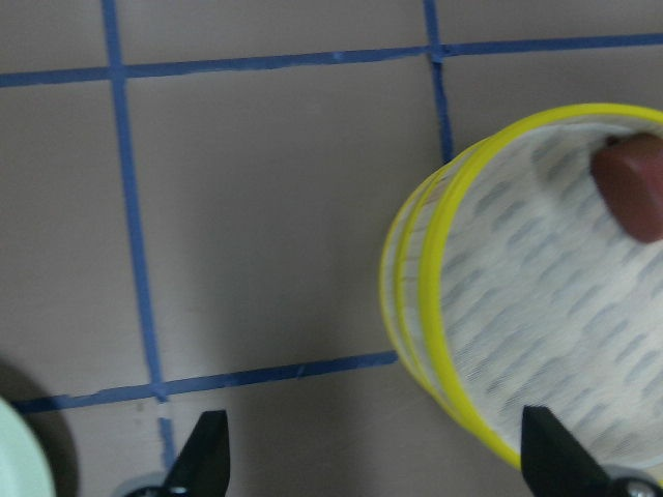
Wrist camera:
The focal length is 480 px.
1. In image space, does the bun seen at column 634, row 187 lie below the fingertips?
no
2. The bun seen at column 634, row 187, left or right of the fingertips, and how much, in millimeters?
194 to the right
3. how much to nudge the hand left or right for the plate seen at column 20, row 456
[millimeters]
245 to the left
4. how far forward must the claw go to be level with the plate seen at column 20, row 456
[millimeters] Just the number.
178
